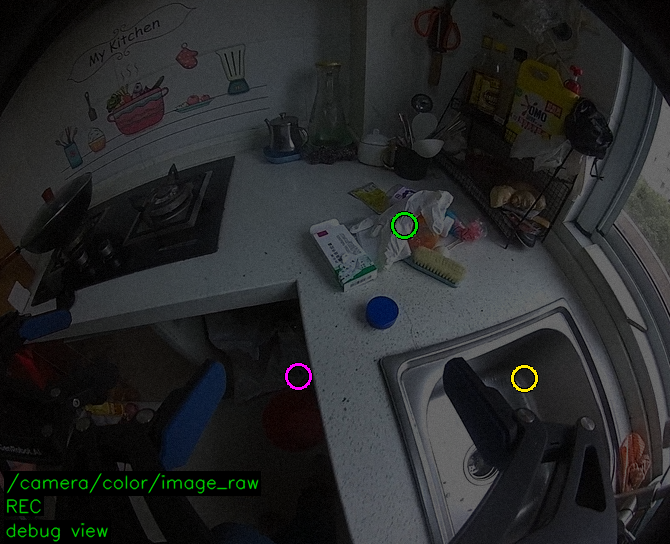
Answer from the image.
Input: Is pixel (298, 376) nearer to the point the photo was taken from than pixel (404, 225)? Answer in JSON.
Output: {"value": false}
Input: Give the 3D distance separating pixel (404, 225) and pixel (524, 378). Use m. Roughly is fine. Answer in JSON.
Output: {"value_m": 0.44}
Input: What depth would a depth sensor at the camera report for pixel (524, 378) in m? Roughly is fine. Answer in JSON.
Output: {"value_m": 0.42}
